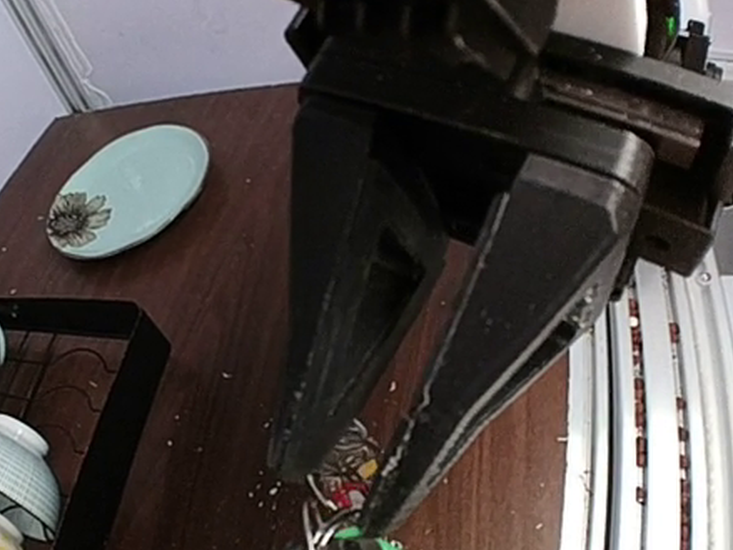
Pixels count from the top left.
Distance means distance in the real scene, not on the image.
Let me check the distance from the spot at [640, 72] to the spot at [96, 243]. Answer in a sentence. Going straight from the spot at [640, 72] to the spot at [96, 243] covers 540 mm.
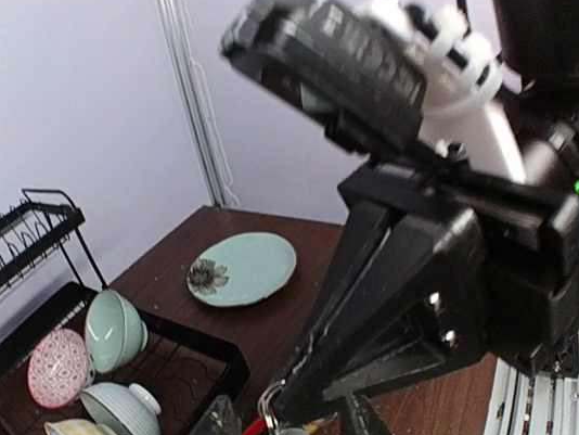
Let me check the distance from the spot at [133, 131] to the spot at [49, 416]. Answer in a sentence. Going straight from the spot at [133, 131] to the spot at [49, 416] covers 559 mm.
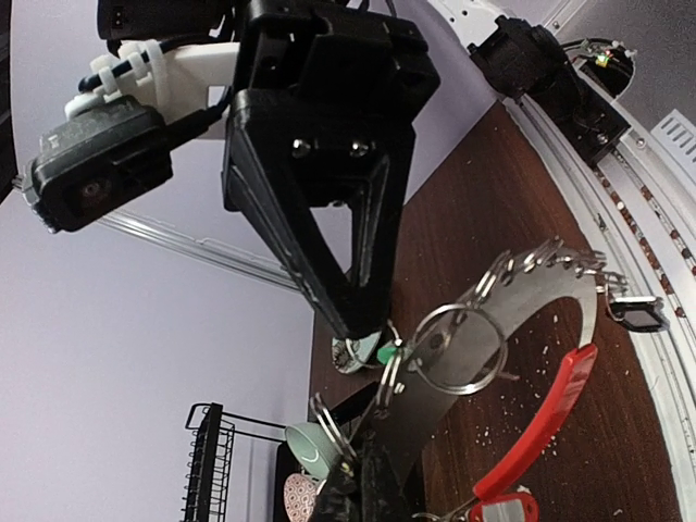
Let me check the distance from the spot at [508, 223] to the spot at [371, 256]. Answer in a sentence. Going straight from the spot at [508, 223] to the spot at [371, 256] covers 373 mm.
